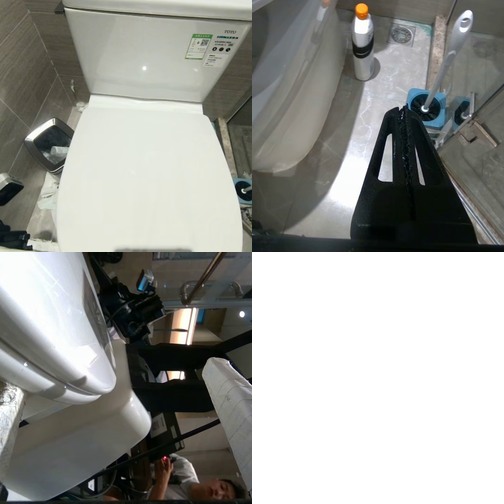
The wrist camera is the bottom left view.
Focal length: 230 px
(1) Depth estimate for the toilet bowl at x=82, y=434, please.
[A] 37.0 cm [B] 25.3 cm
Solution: B
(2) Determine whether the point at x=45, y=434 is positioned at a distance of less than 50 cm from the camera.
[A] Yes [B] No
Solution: A
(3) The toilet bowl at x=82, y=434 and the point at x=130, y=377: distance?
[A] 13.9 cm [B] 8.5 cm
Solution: B
